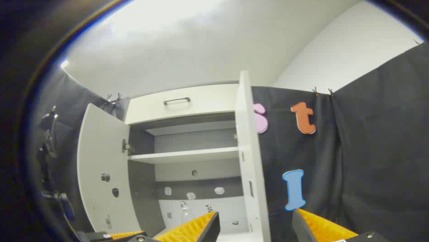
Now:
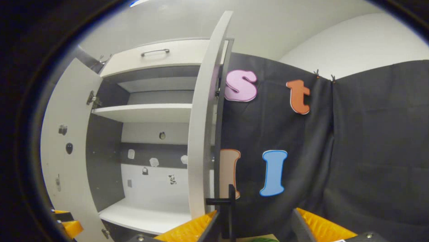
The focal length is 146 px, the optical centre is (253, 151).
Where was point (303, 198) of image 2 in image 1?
[324, 207]
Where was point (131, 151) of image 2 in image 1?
[167, 189]
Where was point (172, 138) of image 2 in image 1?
[204, 174]
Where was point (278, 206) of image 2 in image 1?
hidden
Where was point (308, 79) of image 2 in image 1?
[309, 99]
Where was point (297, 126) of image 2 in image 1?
[307, 145]
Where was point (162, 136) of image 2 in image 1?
[195, 173]
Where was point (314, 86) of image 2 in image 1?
[315, 104]
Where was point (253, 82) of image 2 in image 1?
[263, 113]
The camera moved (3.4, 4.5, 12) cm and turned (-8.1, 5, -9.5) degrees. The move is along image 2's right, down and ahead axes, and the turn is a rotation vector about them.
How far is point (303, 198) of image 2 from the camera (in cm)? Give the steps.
Same point in image 1: (324, 207)
Lens distortion: too large to triangulate
Depth ≈ 88.8 cm
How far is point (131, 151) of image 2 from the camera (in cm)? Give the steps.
Same point in image 1: (167, 189)
Lens distortion: too large to triangulate
Depth ≈ 49.9 cm
